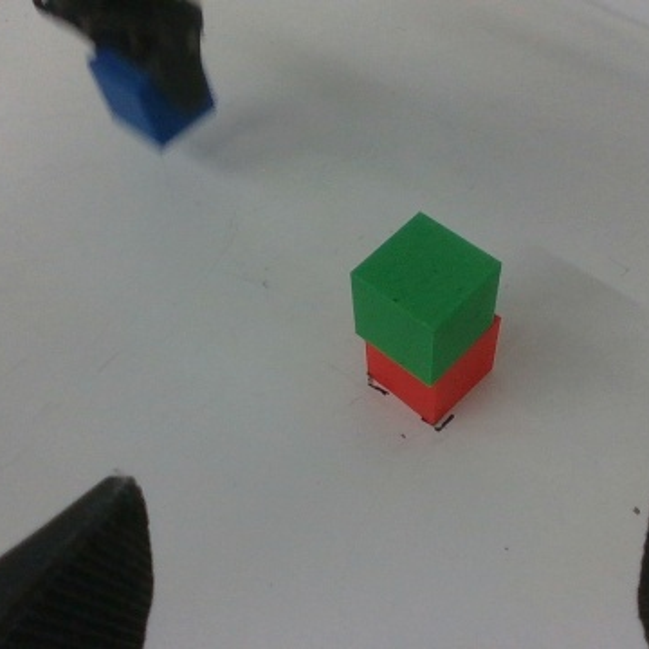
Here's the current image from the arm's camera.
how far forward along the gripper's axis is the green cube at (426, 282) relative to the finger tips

The green cube at (426, 282) is 10 inches ahead.

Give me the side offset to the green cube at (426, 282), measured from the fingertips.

It comes to 1 inch to the right.

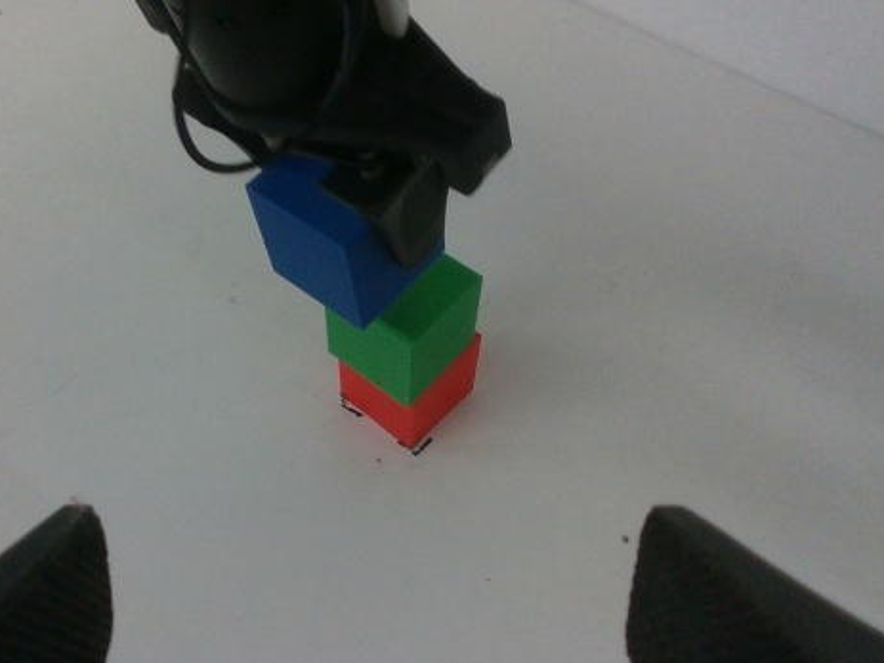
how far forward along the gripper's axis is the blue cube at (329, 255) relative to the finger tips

The blue cube at (329, 255) is 8 inches ahead.

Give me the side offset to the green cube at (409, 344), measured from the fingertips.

It comes to 1 inch to the right.

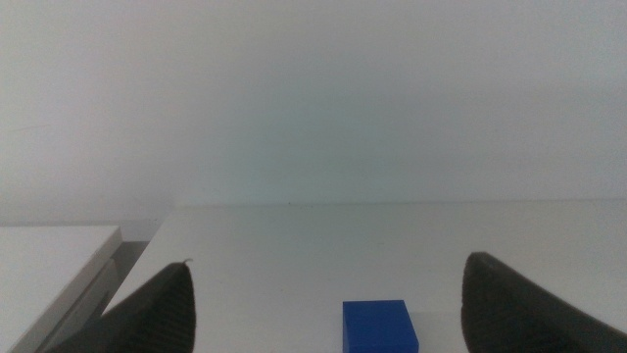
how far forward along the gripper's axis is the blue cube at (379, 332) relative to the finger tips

The blue cube at (379, 332) is 7 inches ahead.

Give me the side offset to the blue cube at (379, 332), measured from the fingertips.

It comes to 2 inches to the right.

